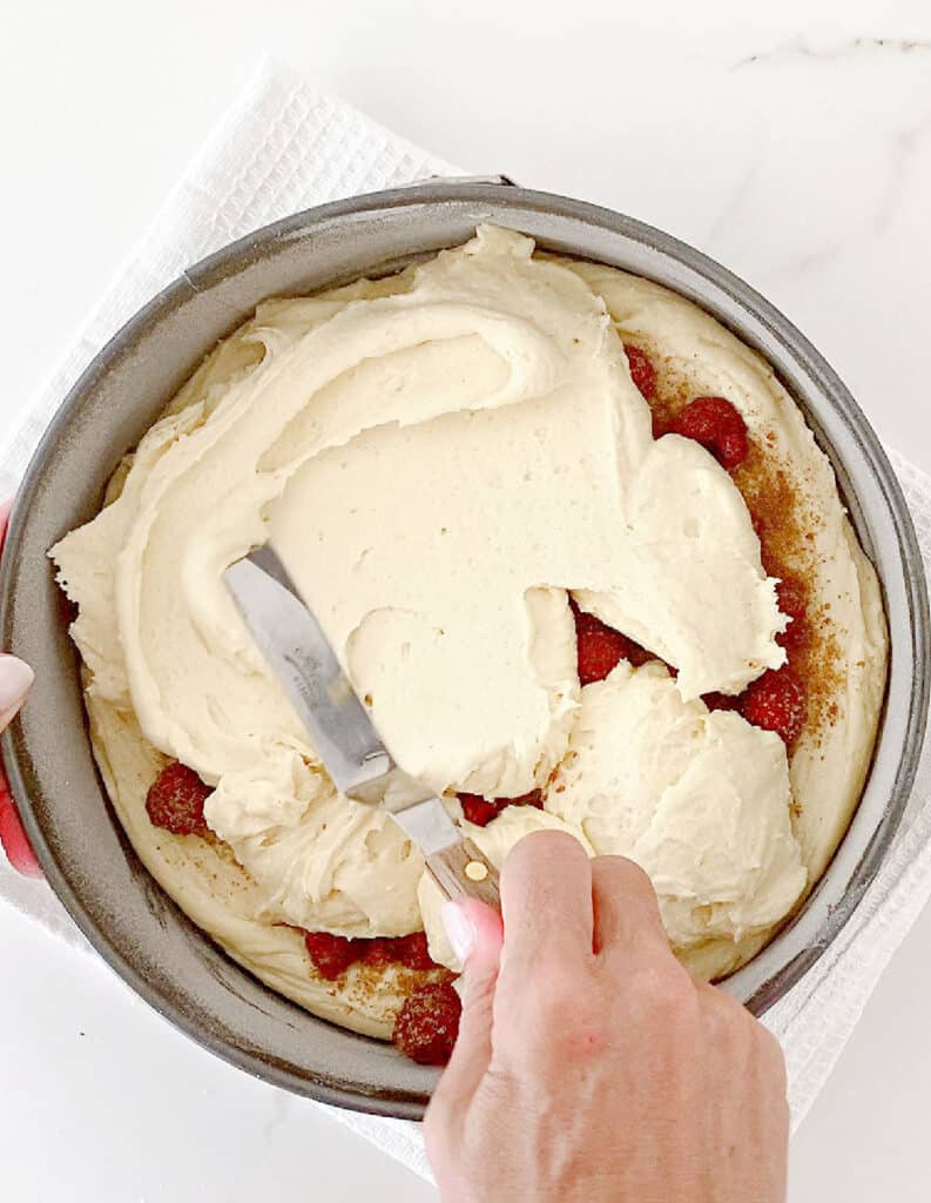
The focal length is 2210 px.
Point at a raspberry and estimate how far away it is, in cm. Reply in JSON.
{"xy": [429, 1023], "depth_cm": 55.6}
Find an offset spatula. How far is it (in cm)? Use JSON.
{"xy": [349, 727], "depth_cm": 56.4}
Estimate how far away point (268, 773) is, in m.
0.56
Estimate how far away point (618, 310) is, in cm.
57.8
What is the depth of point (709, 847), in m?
0.55
